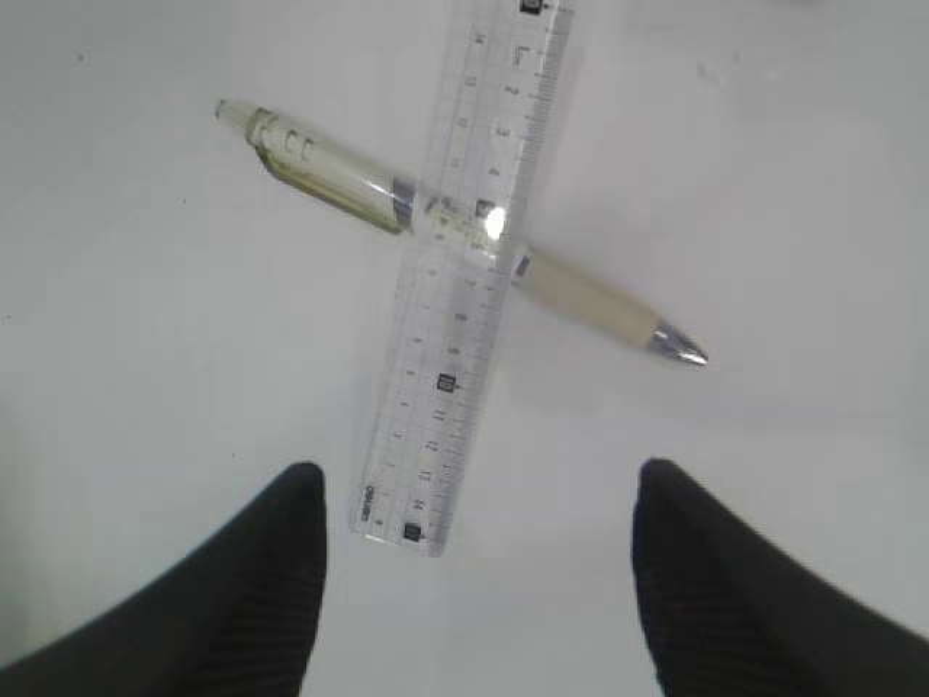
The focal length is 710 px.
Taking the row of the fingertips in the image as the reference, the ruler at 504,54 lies above it.
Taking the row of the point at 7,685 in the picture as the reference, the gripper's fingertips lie above it.
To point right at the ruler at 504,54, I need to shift 0.6 cm right and 7.1 cm up.
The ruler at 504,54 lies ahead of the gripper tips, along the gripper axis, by 8.8 cm.
